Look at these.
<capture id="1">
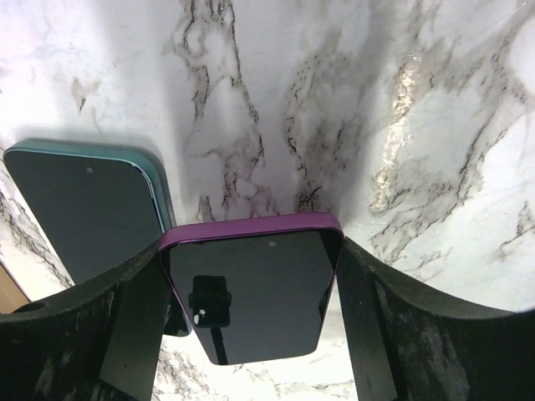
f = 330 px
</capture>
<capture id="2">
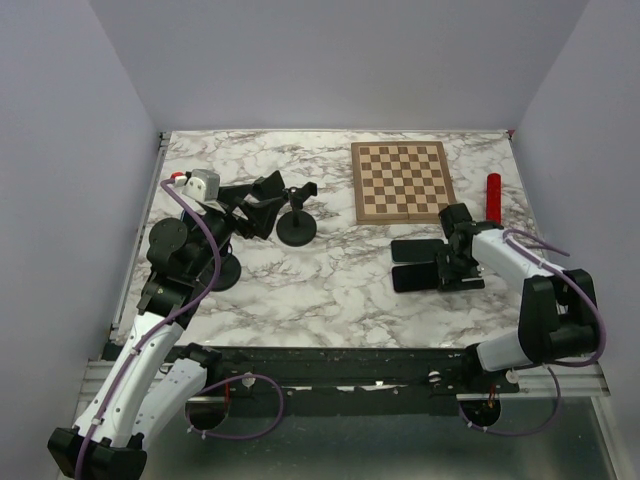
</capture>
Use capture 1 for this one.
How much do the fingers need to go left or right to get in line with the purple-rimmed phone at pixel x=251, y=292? 3mm to the left
